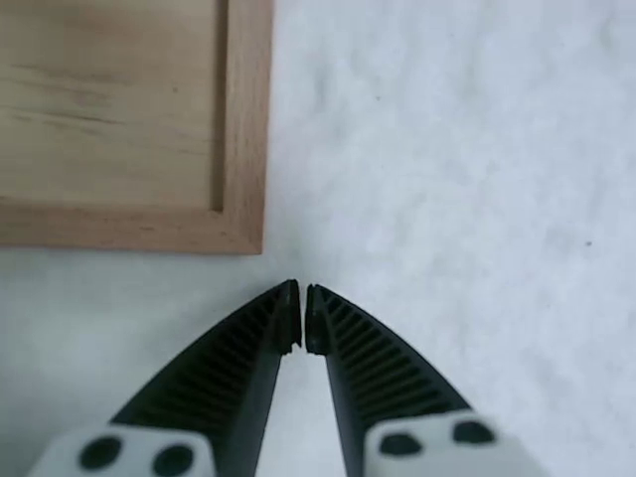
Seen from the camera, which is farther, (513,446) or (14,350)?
(14,350)

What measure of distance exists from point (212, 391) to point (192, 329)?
39 millimetres

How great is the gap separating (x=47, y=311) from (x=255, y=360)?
0.212 ft

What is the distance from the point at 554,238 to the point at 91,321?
0.421 feet

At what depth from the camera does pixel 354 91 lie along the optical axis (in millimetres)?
113

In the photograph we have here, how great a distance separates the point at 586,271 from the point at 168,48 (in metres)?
0.12

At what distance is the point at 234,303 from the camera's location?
12.3 centimetres

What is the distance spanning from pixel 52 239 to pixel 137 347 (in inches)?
1.41

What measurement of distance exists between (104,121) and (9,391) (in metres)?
0.08

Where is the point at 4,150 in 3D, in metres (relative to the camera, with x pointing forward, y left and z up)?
(0.109, 0.079, 0.021)

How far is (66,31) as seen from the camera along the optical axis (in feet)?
0.34

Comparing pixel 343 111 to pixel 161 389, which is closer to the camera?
pixel 161 389

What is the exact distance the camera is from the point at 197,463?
70 millimetres

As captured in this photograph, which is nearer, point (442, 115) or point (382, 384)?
point (382, 384)

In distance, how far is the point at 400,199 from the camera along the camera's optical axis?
0.392 feet

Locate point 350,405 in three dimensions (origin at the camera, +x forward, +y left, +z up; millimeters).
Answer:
(86, -4, -32)

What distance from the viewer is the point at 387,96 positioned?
114 millimetres

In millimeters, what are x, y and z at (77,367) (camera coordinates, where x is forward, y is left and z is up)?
(124, 70, -35)

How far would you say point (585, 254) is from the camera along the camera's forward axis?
0.13 m

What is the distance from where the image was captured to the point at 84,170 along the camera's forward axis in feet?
0.36

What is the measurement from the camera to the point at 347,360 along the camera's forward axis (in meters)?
0.10
